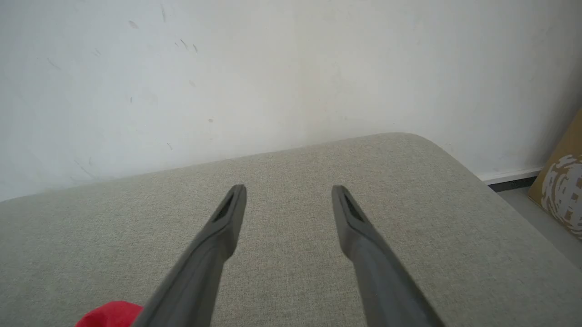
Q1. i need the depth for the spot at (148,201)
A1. Approximately 36.3 centimetres.

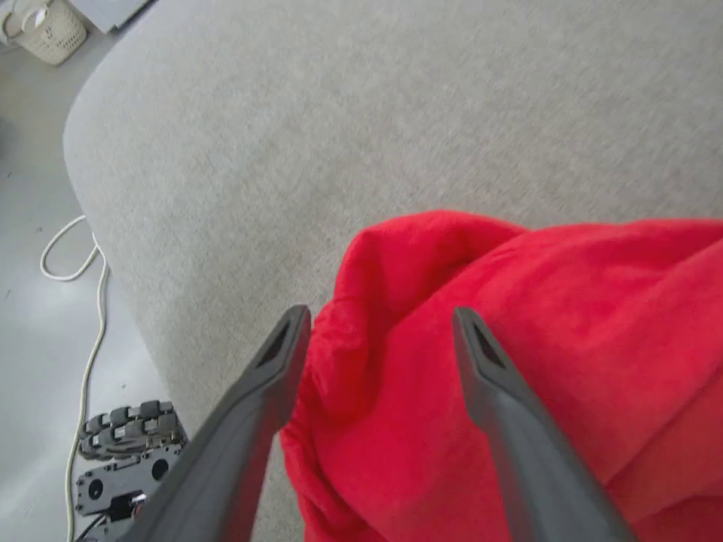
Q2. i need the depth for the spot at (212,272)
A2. Approximately 22.5 centimetres.

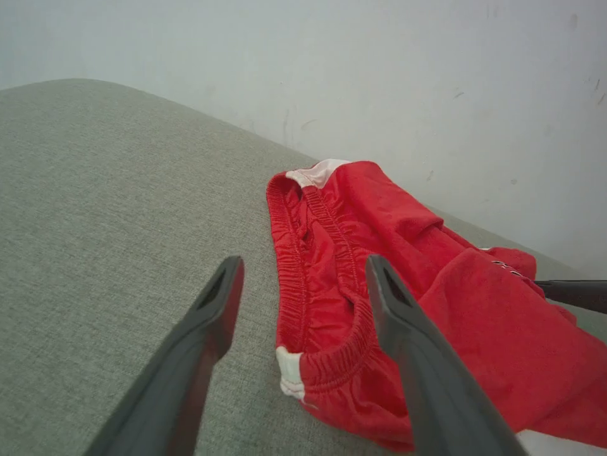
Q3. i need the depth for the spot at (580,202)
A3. Approximately 48.8 centimetres.

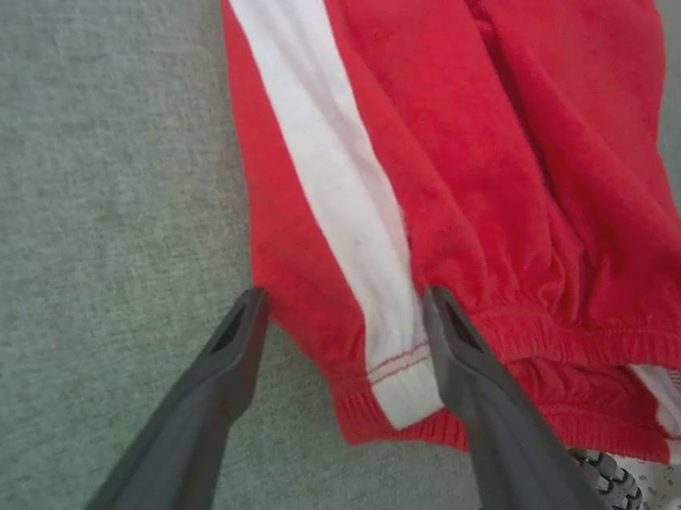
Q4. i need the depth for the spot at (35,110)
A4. Approximately 9.9 centimetres.

